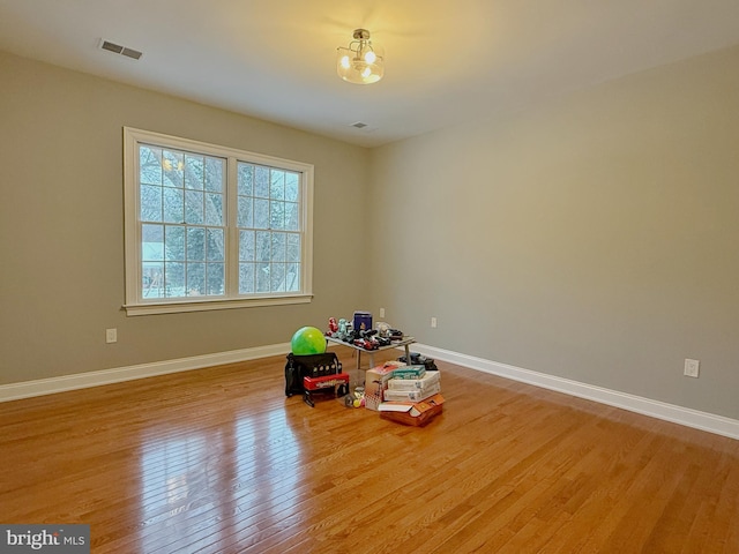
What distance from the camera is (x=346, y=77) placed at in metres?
2.64

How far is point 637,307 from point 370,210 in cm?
336

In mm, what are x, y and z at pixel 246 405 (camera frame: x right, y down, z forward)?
(-975, 1021, 3027)

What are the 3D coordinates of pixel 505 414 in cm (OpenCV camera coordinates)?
(106, 107, 297)

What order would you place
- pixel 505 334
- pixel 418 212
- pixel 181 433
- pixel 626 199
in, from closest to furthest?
pixel 181 433 < pixel 626 199 < pixel 505 334 < pixel 418 212

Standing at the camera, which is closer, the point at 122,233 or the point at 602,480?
the point at 602,480

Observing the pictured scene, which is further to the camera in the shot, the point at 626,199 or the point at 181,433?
the point at 626,199

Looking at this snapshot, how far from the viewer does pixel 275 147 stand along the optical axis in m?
4.46

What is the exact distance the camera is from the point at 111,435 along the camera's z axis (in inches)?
97.3

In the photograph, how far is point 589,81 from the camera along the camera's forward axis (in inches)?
126

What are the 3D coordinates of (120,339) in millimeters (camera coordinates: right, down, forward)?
(-2294, 580, 3520)

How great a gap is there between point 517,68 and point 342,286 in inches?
127

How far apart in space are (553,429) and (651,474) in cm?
63

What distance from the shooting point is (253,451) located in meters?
2.32

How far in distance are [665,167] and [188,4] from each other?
3.52m

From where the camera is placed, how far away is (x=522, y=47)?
270 cm

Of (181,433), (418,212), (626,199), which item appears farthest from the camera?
(418,212)

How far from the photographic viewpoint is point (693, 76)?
110 inches

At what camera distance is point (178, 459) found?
2.22 meters

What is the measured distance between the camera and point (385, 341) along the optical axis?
3303 mm

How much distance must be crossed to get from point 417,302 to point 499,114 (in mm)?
2310

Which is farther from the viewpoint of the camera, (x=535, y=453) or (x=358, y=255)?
(x=358, y=255)

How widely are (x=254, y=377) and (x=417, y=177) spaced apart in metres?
3.00
